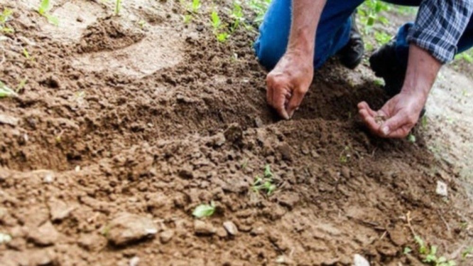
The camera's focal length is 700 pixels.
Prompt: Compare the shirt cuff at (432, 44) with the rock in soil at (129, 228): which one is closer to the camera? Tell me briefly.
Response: Closer: the rock in soil

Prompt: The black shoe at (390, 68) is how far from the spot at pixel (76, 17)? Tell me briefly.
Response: roughly 72 centimetres

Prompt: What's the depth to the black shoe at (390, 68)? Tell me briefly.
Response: The camera is 163 centimetres from the black shoe at (390, 68).

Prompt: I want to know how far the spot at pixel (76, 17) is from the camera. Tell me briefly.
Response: Maybe 150 centimetres.

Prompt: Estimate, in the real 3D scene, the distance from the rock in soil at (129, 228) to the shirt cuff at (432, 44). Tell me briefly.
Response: I get 76 centimetres.

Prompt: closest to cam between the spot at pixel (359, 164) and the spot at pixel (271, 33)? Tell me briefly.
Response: The spot at pixel (359, 164) is closest.

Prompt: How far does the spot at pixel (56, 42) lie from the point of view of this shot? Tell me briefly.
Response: Roughly 138 centimetres from the viewpoint.

